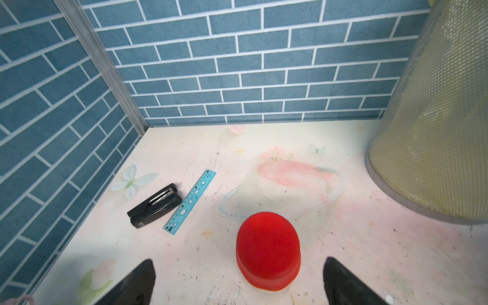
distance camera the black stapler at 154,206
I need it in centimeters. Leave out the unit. 34.5
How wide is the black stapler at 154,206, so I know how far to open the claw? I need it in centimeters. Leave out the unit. 4.5
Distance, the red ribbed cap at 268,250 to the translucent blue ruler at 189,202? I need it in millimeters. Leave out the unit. 241
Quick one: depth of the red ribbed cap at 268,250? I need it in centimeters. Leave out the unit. 16.8
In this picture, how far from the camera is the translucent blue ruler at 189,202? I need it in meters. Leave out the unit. 0.368
